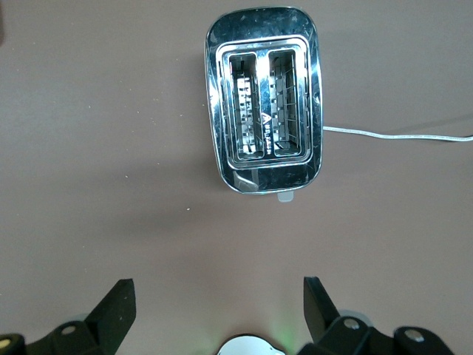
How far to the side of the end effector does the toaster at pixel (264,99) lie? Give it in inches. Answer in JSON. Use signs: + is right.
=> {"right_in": 1.9}
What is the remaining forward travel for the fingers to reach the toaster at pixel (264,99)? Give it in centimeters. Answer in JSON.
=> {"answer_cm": 23.5}
